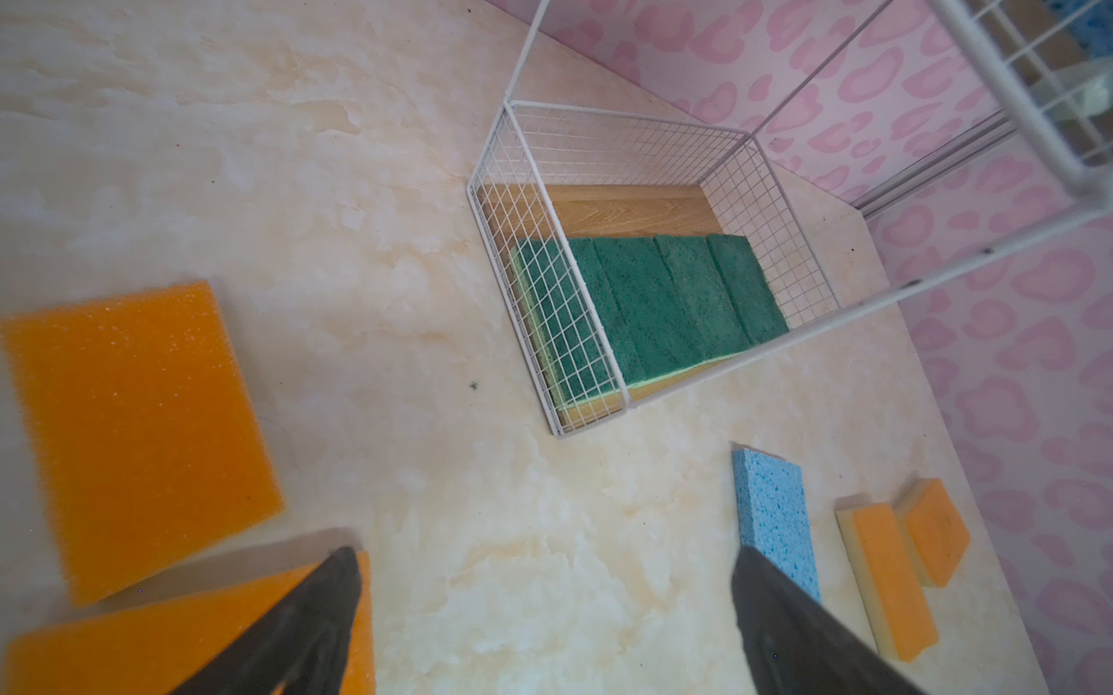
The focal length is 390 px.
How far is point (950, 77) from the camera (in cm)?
54.3
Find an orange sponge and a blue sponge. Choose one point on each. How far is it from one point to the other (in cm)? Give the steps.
Orange sponge: pixel (156, 476), depth ≈ 16.2 cm
Blue sponge: pixel (774, 527), depth ≈ 32.5 cm
Difference across the image ≈ 36.7 cm
Depth difference = 32.5 - 16.2 = 16.3 cm
Total distance = sqrt(difference across the image^2 + depth difference^2) = sqrt(36.7^2 + 16.3^2) = 40.2 cm
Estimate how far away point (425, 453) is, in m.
0.23
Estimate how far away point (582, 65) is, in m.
0.46
